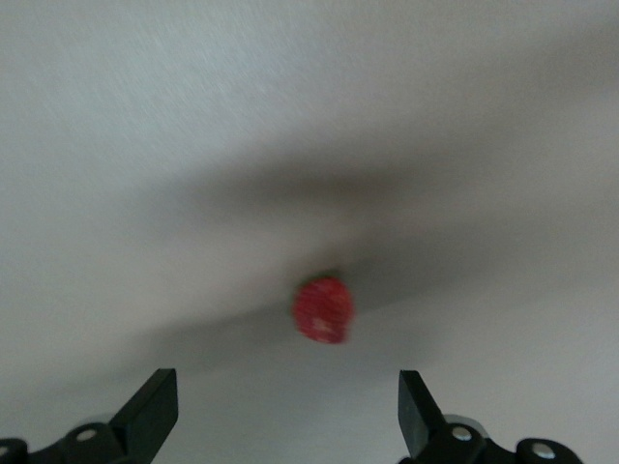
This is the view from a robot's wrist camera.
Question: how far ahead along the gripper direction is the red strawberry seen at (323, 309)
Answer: Still 1.0 centimeters.

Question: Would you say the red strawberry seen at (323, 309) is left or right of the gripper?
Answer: It's right for the red strawberry seen at (323, 309).

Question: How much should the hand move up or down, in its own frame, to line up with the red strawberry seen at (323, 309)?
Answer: Jog 2.8 centimeters up.

